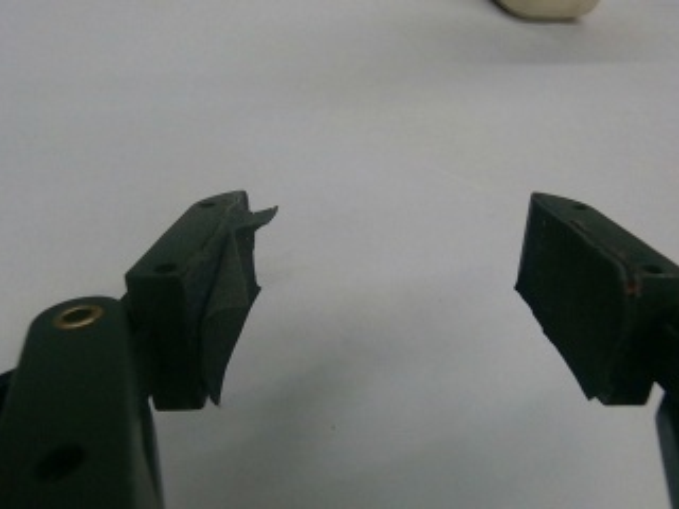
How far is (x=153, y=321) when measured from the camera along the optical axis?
0.079 metres

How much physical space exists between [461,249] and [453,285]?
18mm

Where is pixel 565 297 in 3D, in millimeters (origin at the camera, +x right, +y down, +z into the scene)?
(46, 9, 91)

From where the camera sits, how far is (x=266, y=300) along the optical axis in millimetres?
138

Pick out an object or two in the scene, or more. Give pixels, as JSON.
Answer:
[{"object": "cup", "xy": [546, 11]}]

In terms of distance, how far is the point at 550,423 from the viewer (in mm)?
130

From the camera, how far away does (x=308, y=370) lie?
0.416 ft

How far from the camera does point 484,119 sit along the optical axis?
22.3 cm

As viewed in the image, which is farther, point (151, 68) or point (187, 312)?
point (151, 68)

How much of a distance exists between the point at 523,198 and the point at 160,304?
15.9 cm

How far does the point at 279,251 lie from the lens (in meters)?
0.150

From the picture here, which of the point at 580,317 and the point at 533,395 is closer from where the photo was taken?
the point at 580,317

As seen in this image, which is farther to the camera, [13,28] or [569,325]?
[13,28]

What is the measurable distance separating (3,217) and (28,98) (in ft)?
0.190

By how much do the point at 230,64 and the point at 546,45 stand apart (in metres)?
0.208

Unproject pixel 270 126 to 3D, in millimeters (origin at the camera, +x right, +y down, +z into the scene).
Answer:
(-28, -52, 188)

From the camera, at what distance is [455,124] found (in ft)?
0.707

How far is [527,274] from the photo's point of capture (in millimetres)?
107
